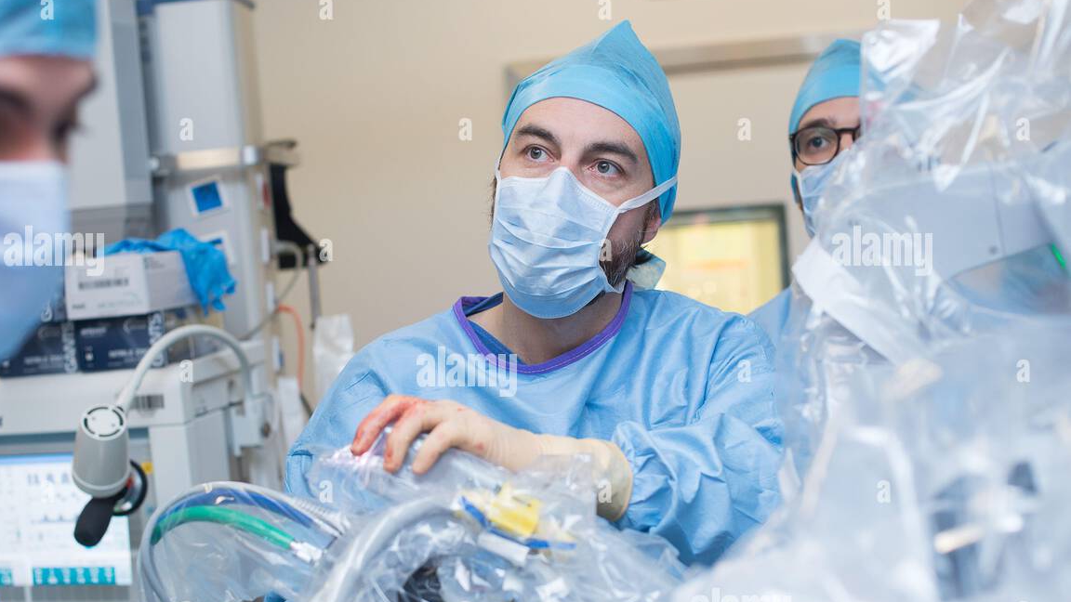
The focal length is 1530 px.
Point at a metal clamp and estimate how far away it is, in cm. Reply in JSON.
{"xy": [209, 161], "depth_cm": 281.1}
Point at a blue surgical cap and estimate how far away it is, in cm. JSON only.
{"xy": [614, 92], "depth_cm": 201.6}
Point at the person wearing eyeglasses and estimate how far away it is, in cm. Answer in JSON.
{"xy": [818, 146], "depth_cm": 257.9}
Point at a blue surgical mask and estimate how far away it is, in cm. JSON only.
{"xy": [555, 242], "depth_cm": 201.6}
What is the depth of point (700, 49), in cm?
382.4
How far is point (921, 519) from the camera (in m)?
1.25
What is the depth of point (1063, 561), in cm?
121.8
